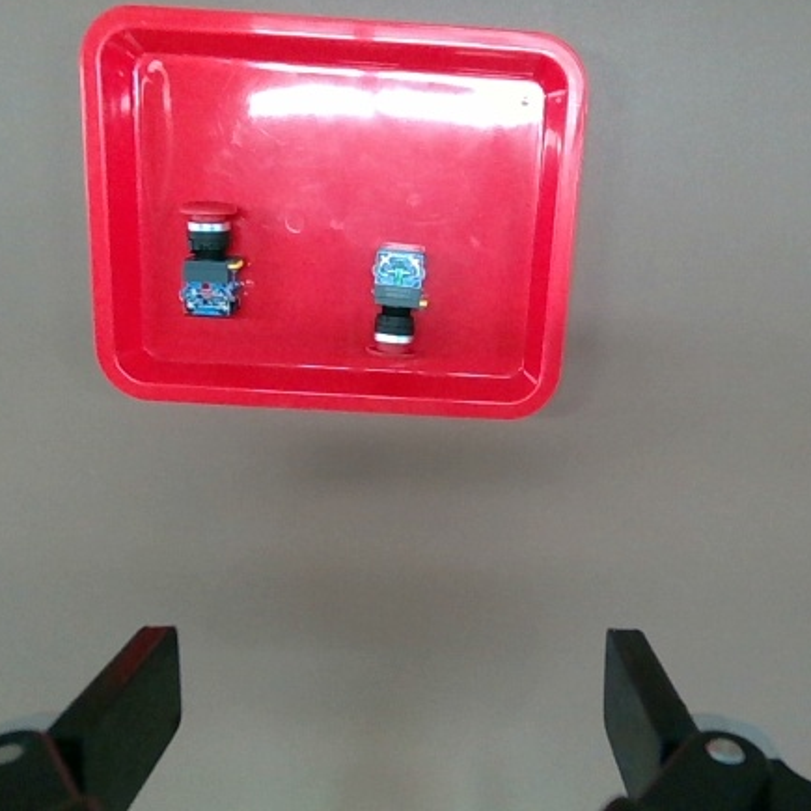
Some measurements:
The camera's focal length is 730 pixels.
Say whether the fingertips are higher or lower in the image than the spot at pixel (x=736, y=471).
Lower.
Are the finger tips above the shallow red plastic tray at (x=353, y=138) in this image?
No.
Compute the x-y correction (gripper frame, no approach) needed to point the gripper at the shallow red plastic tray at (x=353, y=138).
Left: 51 mm and up: 195 mm.
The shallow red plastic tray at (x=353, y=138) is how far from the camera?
506 mm.
